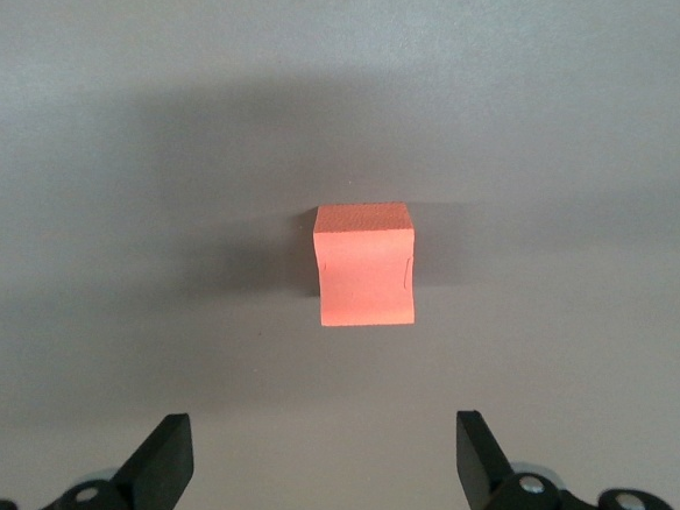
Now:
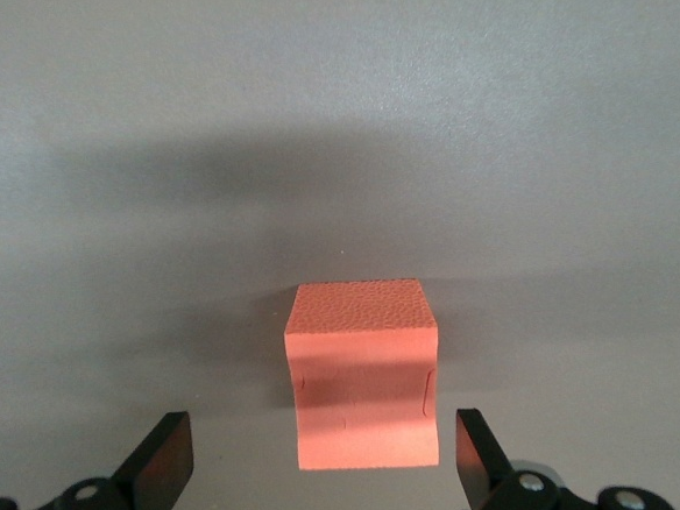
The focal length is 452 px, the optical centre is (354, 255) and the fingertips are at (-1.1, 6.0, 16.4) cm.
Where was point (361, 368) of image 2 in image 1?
[364, 256]
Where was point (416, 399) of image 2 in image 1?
[399, 278]
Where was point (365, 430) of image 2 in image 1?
[365, 298]
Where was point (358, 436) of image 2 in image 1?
[361, 302]
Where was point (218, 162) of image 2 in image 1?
[249, 104]
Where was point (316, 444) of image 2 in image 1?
[333, 308]
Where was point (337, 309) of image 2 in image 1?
[347, 219]
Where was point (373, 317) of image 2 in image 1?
[371, 224]
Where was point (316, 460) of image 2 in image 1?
[332, 319]
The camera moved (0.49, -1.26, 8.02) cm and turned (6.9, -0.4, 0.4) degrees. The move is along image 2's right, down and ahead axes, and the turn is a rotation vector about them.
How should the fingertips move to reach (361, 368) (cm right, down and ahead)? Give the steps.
In image 1: (364, 256)
Lens distortion: small
Corrected for the turn = (364, 256) rotated by (-6.9, 0.4, -0.4) degrees = (367, 311)
Disparity in y = 311 - 368 = -57 px
Pixels from centre = 311 - 255 = 56 px
Depth = (focal length × move down - pixels from centre × move ahead) / disparity = (452 × (-1.26) - 56 × 8.02) / (-57) = (-569.52 - 449.12) / (-57) = -1018.64 / (-57) = 17.9 cm
Right of the camera = (x - centre x) × depth / focal length = (361 - 354) × 17.9 / 452 = 0.3 cm
Down from the camera = (y - centre y) × depth / focal length = (368 - 255) × 17.9 / 452 = 4.5 cm
From the fingertips = (right, down, depth) - fingertips = (0.3, 4.5, 17.9) - (-1.1, 6.0, 16.4) = (1.4, -1.5, 1.5) cm
Between the fingers? no
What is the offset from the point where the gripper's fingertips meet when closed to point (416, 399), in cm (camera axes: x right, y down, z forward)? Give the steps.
In image 1: (399, 278)
Lens distortion: small
Corrected for the turn = (399, 278) rotated by (-6.9, 0.4, -0.4) degrees = (403, 333)
Disparity in y = 333 - 399 = -66 px
Pixels from centre = 333 - 255 = 78 px
Depth = (focal length × move down - pixels from centre × move ahead) / disparity = (452 × (-1.26) - 78 × 8.02) / (-66) = (-569.52 - 625.56) / (-66) = -1195.08 / (-66) = 18.1 cm
Right of the camera = (x - centre x) × depth / focal length = (416 - 354) × 18.1 / 452 = 2.5 cm
Down from the camera = (y - centre y) × depth / focal length = (399 - 255) × 18.1 / 452 = 5.8 cm
From the fingertips = (right, down, depth) - fingertips = (2.5, 5.8, 18.1) - (-1.1, 6.0, 16.4) = (3.6, -0.2, 1.7) cm
Between the fingers? no
